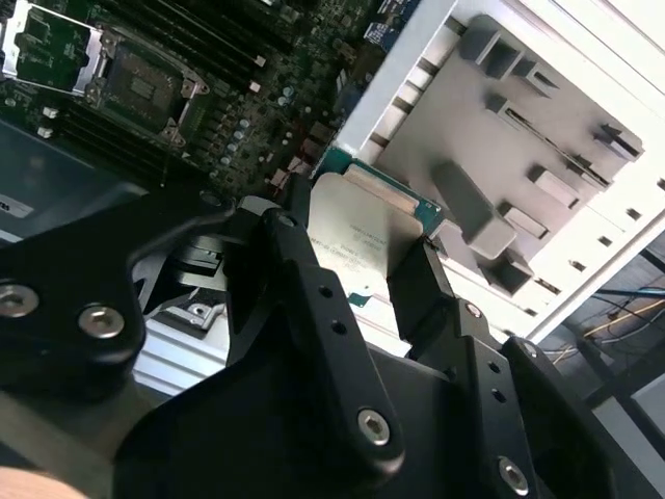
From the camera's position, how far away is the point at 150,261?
0.275 feet

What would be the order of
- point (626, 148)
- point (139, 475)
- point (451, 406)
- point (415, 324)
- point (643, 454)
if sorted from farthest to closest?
point (643, 454) → point (626, 148) → point (415, 324) → point (451, 406) → point (139, 475)

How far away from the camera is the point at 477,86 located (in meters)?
0.380

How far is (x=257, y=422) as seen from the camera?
0.064m

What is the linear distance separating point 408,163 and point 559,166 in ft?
0.508

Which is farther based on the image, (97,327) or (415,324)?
(415,324)

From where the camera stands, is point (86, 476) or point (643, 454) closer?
point (86, 476)

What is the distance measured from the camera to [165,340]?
526 millimetres

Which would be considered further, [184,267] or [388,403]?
[184,267]

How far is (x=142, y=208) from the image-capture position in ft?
0.293

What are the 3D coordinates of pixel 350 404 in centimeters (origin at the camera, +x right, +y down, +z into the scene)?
(0.3, 2.4, 6.3)

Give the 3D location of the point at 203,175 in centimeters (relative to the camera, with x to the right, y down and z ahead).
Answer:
(-12.7, -7.2, 40.7)

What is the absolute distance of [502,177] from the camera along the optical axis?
0.423 meters

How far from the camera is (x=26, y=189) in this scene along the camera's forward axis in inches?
12.81

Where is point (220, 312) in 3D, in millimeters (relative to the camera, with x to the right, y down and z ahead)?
(-81, 48, 302)

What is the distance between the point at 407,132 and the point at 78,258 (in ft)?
1.215

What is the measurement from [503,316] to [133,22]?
1.660ft

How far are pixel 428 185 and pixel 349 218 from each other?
1.002 feet

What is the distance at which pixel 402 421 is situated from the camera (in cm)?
7.4

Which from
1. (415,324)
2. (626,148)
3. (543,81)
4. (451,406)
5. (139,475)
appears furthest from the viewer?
(626,148)

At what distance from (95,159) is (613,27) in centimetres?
49.6

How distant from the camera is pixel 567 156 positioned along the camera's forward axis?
408 millimetres

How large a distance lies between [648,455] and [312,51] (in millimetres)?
1919
